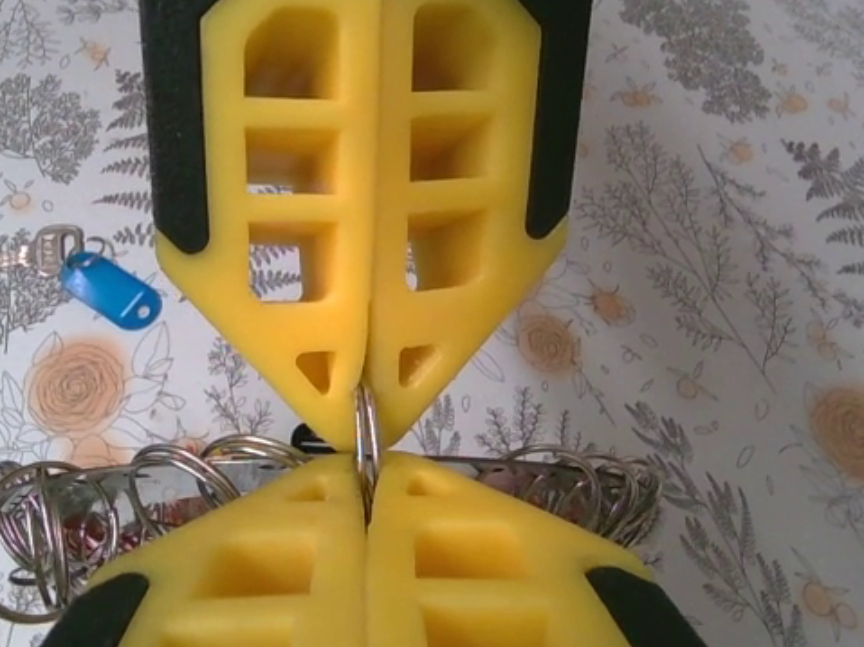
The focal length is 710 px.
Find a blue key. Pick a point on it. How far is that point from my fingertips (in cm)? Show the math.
Where the fingertips would meet: pixel (364, 489), depth ≈ 9.3 cm
Blue key: pixel (94, 280), depth ≈ 30.9 cm
Ahead = object depth - fingertip depth = 30.9 - 9.3 = 21.6 cm
Right of the fingertips ≈ -11.6 cm
Down from the fingertips ≈ -1.0 cm
Distance = √(ahead² + right² + down²) = √(21.6² + (-11.6)² + (-1.0)²) = 24.5 cm
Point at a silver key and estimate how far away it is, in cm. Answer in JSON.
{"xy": [47, 253], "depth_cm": 31.8}
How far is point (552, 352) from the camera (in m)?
0.316
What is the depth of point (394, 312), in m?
0.088
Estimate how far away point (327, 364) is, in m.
0.091
